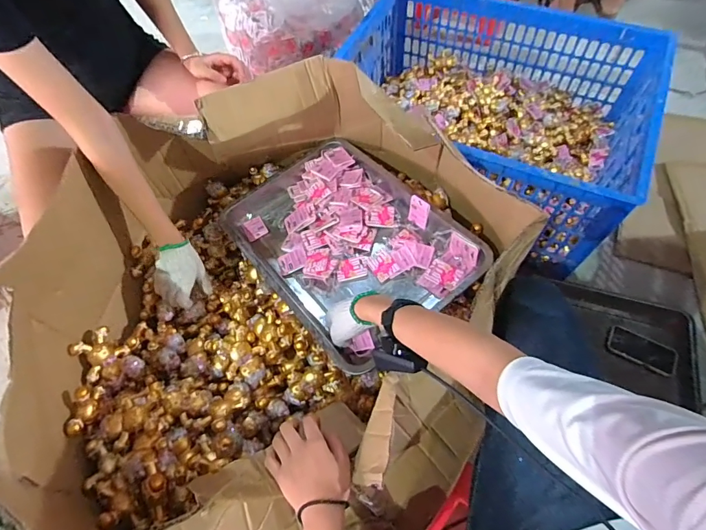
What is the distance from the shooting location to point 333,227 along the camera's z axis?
2.671 feet

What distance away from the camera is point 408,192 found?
32.48 inches

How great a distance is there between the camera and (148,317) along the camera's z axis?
2.729ft

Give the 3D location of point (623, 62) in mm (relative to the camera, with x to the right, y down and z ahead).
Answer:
(743, -556, 1110)

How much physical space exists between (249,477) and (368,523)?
18.8 cm

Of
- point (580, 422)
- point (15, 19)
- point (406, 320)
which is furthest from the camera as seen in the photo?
point (15, 19)

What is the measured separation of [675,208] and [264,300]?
3.957ft

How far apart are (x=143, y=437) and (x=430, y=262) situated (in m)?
0.56

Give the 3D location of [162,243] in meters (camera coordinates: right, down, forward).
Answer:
(-0.362, -0.040, 0.767)

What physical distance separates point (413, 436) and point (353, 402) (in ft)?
0.55

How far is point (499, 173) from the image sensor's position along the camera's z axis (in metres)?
0.91

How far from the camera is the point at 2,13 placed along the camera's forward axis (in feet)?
1.86

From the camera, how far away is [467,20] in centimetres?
124.9

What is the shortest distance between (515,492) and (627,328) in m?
0.81

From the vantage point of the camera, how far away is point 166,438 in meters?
0.66

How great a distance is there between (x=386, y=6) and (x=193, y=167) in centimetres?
81.4

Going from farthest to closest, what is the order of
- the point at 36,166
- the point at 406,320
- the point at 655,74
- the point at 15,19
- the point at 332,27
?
the point at 332,27 > the point at 655,74 > the point at 36,166 > the point at 15,19 > the point at 406,320

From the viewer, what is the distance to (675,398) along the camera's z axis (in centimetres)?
100.3

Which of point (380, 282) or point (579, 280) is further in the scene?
point (579, 280)

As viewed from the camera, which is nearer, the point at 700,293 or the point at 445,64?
the point at 700,293

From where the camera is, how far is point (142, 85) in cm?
85.6

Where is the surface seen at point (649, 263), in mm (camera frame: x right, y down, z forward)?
(860, -5, 1171)
